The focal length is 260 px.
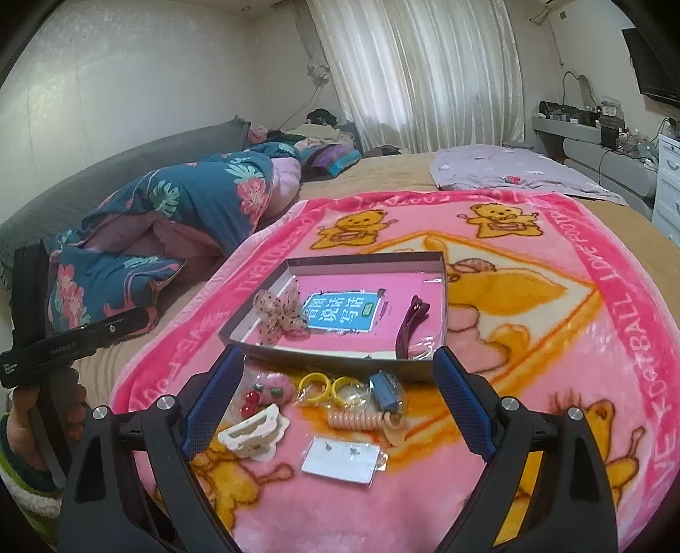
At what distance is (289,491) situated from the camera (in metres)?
0.176

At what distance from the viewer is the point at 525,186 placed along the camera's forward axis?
2.147ft

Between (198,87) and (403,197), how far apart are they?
2083 millimetres

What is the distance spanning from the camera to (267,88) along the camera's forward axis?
232.7 centimetres

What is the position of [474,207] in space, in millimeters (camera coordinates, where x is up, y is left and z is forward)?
(192, -364, 604)

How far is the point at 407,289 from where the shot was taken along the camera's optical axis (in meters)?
0.399

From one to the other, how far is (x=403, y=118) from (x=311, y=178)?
5.356 ft

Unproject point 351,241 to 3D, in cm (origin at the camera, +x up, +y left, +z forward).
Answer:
(8.7, -3.3, 59.0)

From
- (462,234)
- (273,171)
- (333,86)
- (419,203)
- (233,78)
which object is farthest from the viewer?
(333,86)

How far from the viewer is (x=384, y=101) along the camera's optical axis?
2217mm

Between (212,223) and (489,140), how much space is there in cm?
277.6

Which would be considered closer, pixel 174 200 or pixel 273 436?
pixel 273 436

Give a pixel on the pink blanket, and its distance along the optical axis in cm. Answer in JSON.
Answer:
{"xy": [531, 382], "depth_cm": 20.6}

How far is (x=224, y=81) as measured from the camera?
69.32 inches

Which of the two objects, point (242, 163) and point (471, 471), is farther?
point (242, 163)

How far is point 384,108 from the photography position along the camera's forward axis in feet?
7.443

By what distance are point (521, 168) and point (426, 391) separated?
1.091 meters

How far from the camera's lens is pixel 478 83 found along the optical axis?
5.781 feet
